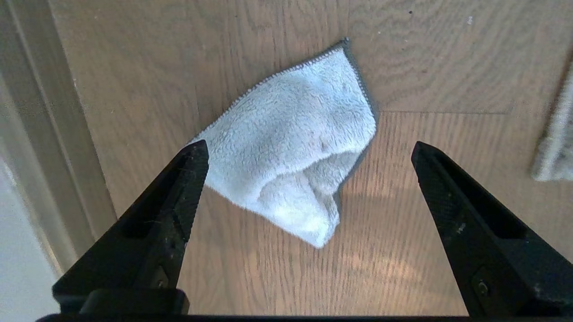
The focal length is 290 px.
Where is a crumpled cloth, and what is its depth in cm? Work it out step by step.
Location: (296, 165)
Edges: (250, 210), (339, 44)
Size in the image = √((339 − 250)² + (210 − 44)²) = 188 px
Real size ≈ 13.6 cm
Depth = focal length × real size ÷ size in the image = 290 × 13.6 ÷ 188 = 21.0 cm
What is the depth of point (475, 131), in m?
0.229
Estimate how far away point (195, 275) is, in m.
0.347
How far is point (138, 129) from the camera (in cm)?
26.9
